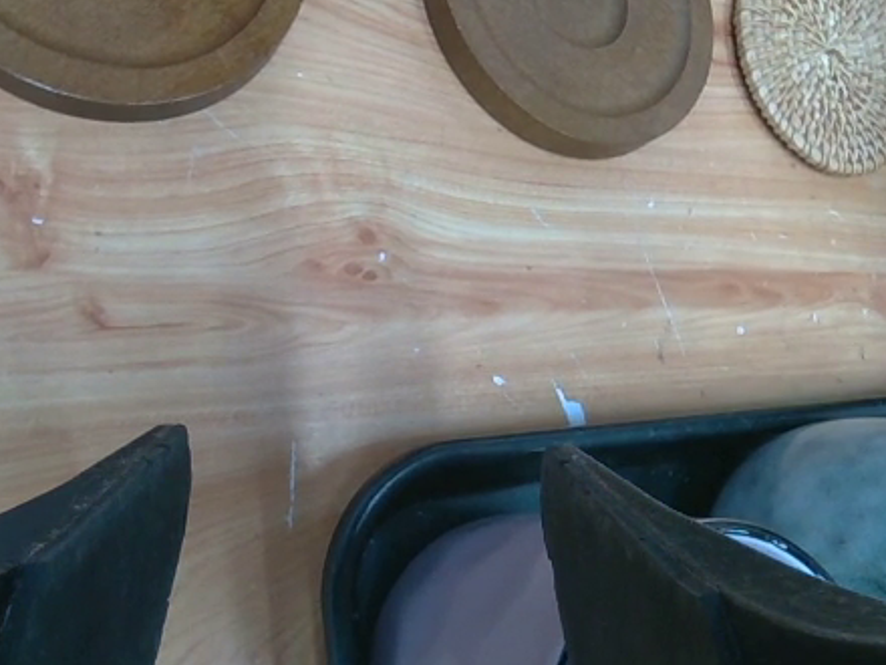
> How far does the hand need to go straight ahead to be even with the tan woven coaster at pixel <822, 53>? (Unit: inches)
About 8.3 inches along the axis.
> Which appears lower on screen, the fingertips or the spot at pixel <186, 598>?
The spot at pixel <186, 598> is lower in the picture.
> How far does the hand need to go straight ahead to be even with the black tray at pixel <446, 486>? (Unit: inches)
About 1.2 inches along the axis.
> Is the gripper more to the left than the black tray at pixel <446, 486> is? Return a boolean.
true
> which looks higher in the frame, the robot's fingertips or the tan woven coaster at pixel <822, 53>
In the frame, the tan woven coaster at pixel <822, 53> appears higher than the robot's fingertips.
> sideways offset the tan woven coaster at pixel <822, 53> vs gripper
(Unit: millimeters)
Roughly 175 millimeters right.
